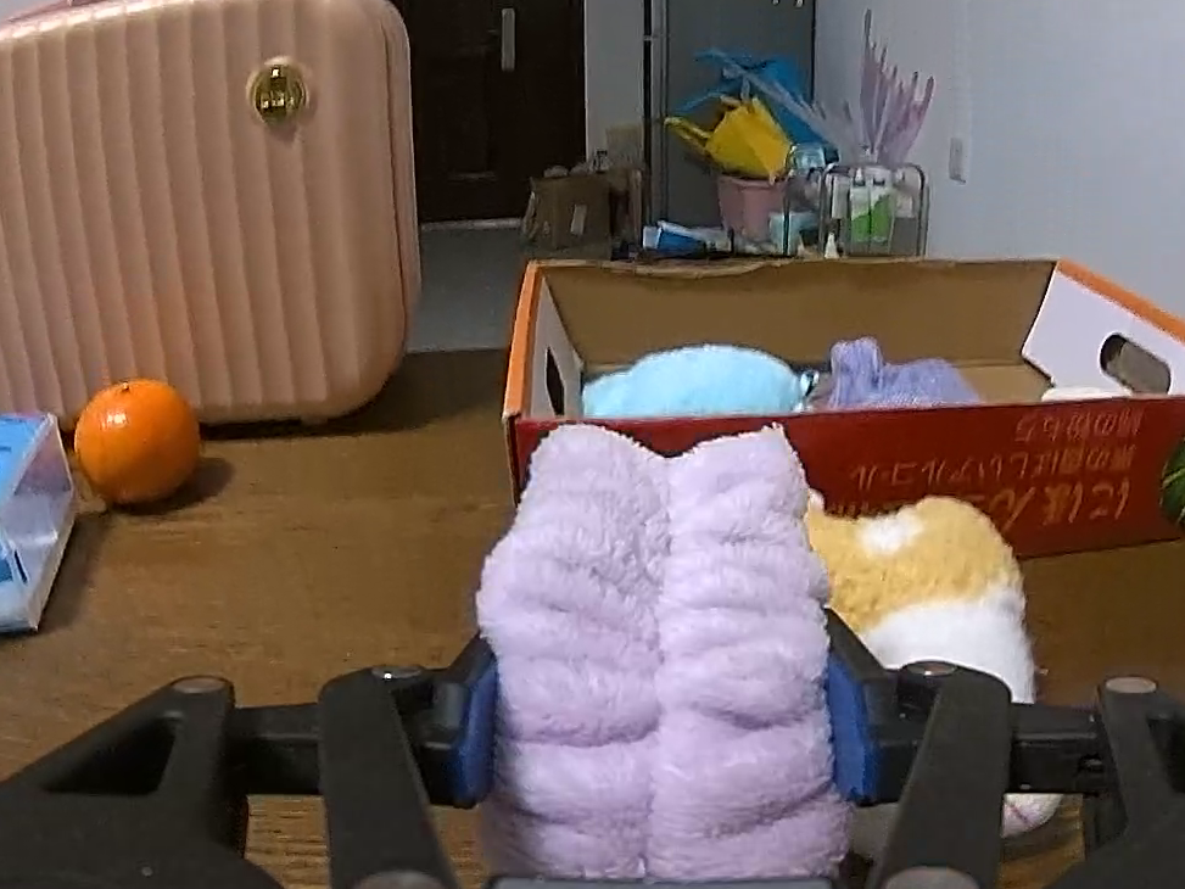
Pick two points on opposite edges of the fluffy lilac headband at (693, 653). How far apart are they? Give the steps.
Physical size ≈ 4.7 cm
Opposite edges: (497, 659), (827, 649)
Size in the image = √((827 − 497)² + (659 − 649)²) = 330 px
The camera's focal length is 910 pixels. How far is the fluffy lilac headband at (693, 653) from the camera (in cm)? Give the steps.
Depth = focal length × physical size ÷ size in the image = 910 × 4.7 ÷ 330 = 13.0 cm
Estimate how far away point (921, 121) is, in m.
2.02
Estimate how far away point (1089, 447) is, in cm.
32.6
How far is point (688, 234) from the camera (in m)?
2.89
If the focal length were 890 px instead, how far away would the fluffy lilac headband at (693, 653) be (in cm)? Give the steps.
Depth = focal length × physical size ÷ size in the image = 890 × 4.7 ÷ 330 = 12.7 cm
